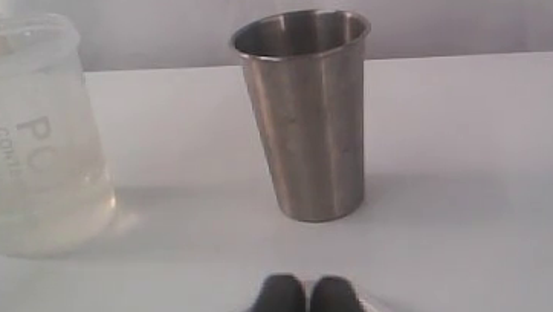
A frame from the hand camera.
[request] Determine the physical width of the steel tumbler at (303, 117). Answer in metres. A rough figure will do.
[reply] About 0.07 metres
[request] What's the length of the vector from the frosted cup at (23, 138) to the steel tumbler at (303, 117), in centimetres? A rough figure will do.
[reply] About 17 centimetres
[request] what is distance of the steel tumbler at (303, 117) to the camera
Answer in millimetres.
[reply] About 456 millimetres
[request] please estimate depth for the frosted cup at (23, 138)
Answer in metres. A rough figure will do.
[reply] About 0.47 metres
